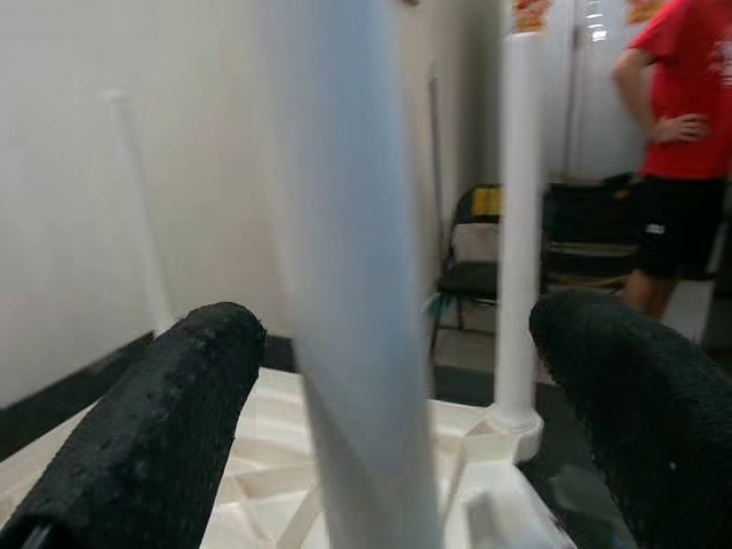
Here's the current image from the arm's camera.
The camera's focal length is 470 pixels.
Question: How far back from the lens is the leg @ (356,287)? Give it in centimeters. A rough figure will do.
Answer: 9 centimeters

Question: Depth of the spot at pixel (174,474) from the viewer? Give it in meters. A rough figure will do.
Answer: 0.06 meters

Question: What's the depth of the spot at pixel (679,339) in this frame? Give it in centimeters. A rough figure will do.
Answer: 7 centimeters

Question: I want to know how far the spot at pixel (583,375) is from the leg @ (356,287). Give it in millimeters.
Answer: 45 millimeters

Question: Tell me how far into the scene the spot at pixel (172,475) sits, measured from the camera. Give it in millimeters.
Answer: 61 millimeters

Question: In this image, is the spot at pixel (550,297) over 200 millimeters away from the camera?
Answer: No

